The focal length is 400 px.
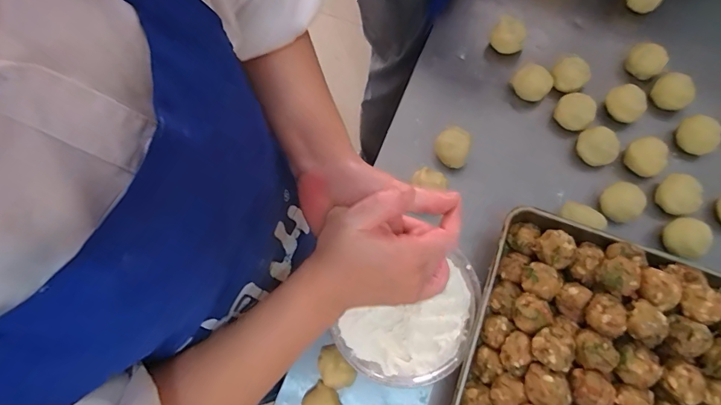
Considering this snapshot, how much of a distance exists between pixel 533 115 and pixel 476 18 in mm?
197

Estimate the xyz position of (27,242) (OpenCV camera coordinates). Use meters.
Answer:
(-0.129, 0.015, 0.165)

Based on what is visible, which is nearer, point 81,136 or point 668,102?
point 81,136

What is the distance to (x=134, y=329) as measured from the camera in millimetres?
219

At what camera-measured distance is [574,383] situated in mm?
418

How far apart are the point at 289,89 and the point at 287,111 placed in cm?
1.8

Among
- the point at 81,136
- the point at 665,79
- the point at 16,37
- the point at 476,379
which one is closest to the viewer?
the point at 16,37

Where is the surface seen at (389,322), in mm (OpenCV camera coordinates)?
(39, 154, 524)

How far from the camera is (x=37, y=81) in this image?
0.16 metres

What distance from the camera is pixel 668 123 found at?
0.60 m

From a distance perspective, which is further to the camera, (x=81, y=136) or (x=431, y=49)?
(x=431, y=49)

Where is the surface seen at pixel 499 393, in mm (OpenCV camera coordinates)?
(154, 209, 442)

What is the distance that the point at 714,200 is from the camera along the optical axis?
56.7 centimetres

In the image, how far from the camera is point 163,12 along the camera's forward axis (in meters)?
0.20

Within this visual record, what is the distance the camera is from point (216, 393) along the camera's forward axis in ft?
1.01

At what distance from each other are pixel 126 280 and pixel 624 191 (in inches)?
23.57

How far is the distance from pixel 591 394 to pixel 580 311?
0.09 meters

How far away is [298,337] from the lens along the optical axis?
13.13 inches

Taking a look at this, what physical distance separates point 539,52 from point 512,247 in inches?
13.96

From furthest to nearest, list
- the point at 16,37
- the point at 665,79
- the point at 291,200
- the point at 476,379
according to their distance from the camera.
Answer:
1. the point at 665,79
2. the point at 476,379
3. the point at 291,200
4. the point at 16,37

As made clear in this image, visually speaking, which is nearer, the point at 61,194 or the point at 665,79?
the point at 61,194

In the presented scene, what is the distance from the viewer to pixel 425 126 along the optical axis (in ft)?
2.38

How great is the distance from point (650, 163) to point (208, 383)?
23.87 inches
